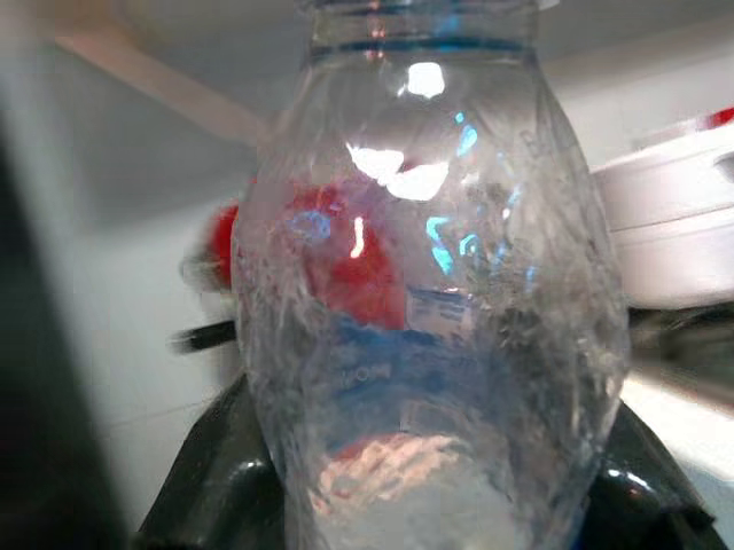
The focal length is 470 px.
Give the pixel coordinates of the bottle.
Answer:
(423, 298)

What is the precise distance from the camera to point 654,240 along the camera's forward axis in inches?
17.76

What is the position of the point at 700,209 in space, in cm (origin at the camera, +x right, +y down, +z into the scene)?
(29.8, -6.3, 42.5)

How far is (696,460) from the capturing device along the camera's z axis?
0.946ft

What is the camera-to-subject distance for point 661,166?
0.437 metres

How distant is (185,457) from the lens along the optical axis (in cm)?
6.7

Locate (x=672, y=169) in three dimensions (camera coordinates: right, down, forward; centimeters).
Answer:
(27.8, -10.1, 43.2)

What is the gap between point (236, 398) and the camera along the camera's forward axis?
7.1 centimetres

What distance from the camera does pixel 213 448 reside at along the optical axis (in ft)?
0.205

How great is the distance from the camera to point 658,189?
1.450 feet

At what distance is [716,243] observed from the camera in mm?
422
